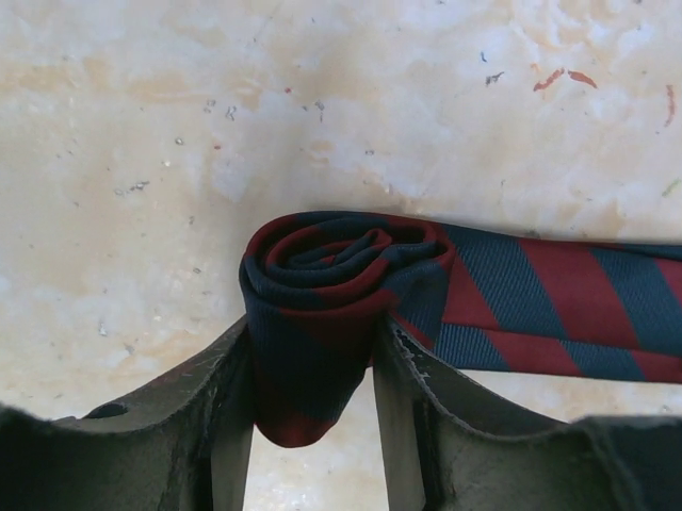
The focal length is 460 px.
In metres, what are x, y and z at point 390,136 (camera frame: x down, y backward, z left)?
(-0.040, -0.154, -0.016)

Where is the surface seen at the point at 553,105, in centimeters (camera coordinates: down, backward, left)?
(-5.1, -15.8, -7.2)

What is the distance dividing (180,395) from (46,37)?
121mm

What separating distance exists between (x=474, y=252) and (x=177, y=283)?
10.4 cm

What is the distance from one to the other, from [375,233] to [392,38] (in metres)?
0.062

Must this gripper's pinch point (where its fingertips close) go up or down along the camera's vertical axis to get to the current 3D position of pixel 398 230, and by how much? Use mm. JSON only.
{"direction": "up", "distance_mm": 30}

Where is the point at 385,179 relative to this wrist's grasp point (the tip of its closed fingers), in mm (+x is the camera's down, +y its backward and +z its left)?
(-47, -9, -23)

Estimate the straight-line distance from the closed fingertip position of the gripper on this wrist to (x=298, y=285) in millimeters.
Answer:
22

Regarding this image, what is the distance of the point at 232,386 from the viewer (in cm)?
9.0

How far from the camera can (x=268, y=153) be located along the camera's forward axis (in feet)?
0.495

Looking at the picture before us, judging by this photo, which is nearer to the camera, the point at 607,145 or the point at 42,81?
the point at 42,81

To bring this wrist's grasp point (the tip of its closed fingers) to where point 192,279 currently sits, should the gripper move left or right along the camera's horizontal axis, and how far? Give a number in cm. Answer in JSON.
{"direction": "left", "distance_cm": 4.4}

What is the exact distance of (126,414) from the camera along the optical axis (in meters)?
0.069

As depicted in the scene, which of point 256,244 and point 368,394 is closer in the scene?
point 256,244

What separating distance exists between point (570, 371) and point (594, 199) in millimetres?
66

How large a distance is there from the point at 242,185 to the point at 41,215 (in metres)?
0.067

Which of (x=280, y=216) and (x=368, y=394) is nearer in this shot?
(x=280, y=216)

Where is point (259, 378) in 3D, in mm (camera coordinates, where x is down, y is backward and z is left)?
(35, -130, 23)

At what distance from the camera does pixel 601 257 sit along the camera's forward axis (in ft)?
0.555

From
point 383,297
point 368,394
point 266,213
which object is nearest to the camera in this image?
point 383,297

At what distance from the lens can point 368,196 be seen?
0.159 meters

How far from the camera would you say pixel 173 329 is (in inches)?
6.41

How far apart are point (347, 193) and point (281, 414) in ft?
0.244

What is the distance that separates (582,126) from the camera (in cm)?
16.1

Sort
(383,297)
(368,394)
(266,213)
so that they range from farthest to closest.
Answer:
(368,394) > (266,213) > (383,297)

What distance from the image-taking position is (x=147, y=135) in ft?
0.476

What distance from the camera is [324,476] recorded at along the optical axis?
18.6 centimetres
